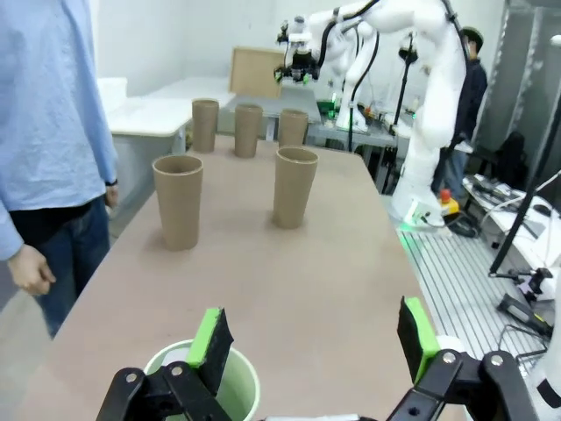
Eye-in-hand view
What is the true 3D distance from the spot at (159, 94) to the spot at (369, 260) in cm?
226.4 cm
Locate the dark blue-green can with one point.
dark blue-green can not visible
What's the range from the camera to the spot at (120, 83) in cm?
140.0 cm
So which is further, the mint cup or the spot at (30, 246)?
the spot at (30, 246)
